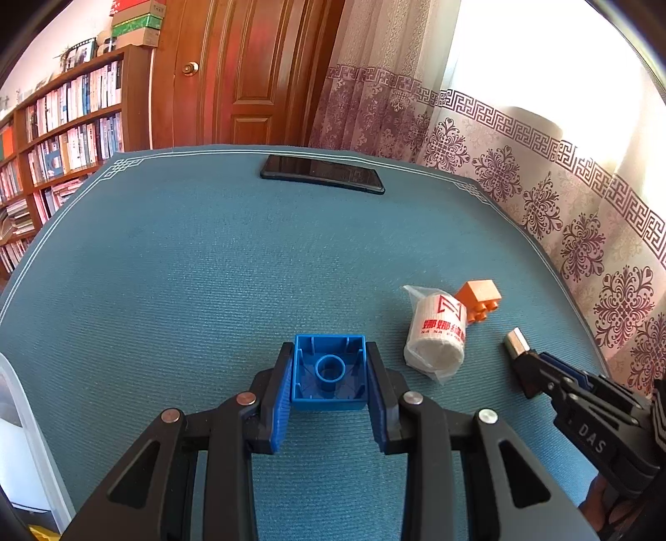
In camera coordinates, the teal table near (208, 271) has a depth of 17.8 cm.
Between the blue building block near (329, 371) and the orange building block near (479, 298), the greater distance from the camera belongs to the orange building block.
The 3D distance between the blue building block near (329, 371) and the surface at (388, 126) comes to 69.9 cm.
In the real scene, the orange building block near (479, 298) and the gold-capped bottle near (516, 343) are separated by 5.4 cm, point to point.
Along the camera's viewing axis, the gold-capped bottle near (516, 343) is 15.8 cm out.
The image puts the surface at (237, 90) at a depth of 83.1 cm.
The surface at (162, 258) is at a depth of 17.8 cm.
